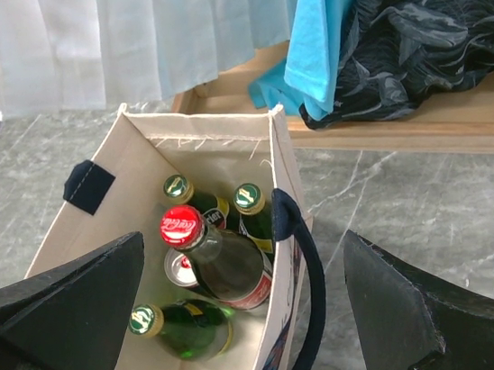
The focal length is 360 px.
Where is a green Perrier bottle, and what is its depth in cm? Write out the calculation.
Pixel: (191, 328)
Edge pixels: (180, 301), (180, 357)
Size in the image = 357 - 301 = 56 px
Physical size ~ 5.8 cm
Depth = focal length * physical size / size in the image = 360 * 5.8 / 56 = 37.3 cm
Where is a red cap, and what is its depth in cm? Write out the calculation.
Pixel: (181, 222)
Edge pixels: (160, 226), (201, 226)
Size in the image = 201 - 160 = 41 px
Physical size ~ 2.6 cm
Depth = focal length * physical size / size in the image = 360 * 2.6 / 41 = 22.8 cm
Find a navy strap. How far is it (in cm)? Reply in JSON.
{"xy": [289, 224], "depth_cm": 23.3}
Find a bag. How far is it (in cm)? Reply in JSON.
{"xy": [115, 199], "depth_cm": 31.5}
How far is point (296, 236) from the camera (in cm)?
26.1
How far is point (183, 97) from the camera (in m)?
0.576
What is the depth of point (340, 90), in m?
0.388
